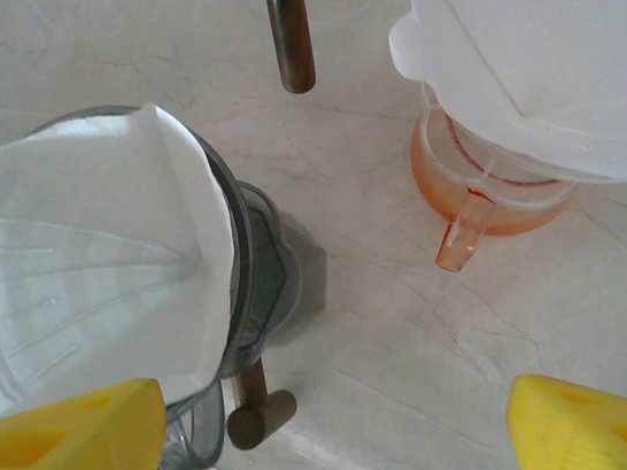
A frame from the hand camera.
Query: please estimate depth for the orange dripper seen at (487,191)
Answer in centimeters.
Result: In camera coordinates, the orange dripper seen at (487,191) has a depth of 20.1 centimeters.
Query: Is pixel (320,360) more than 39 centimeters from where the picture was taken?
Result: No
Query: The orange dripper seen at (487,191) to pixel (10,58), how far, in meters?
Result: A string stretched from the orange dripper seen at (487,191) to pixel (10,58) would measure 0.390 meters.
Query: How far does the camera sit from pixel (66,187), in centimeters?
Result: In this image, the depth of pixel (66,187) is roughly 14.6 centimeters.
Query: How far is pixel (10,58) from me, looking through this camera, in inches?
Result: The distance between the lens and pixel (10,58) is 14.7 inches.
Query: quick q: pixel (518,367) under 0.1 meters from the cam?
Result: No
